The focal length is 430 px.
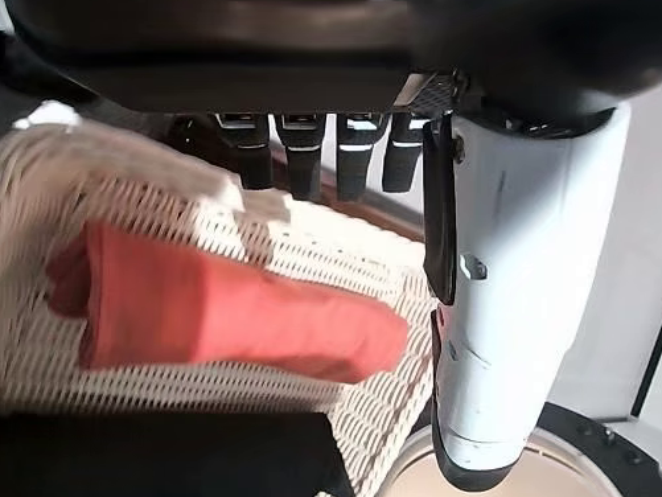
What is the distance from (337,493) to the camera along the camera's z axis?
370 mm

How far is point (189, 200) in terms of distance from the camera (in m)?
0.266

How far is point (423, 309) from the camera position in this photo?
367 millimetres

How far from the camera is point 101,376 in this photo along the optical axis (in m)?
0.288

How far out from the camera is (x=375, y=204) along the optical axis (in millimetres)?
361

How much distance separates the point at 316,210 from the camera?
0.829 feet

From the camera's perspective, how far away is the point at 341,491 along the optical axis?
370 mm
